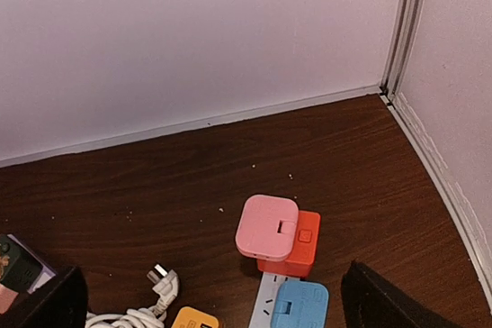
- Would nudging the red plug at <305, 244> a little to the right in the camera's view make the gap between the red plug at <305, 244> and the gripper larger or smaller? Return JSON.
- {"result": "larger"}
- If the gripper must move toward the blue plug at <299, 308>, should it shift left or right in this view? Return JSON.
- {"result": "right"}
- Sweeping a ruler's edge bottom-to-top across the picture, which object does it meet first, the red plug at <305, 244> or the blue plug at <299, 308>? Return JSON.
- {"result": "the blue plug"}
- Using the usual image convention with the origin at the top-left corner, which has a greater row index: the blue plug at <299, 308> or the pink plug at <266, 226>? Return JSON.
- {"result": "the blue plug"}
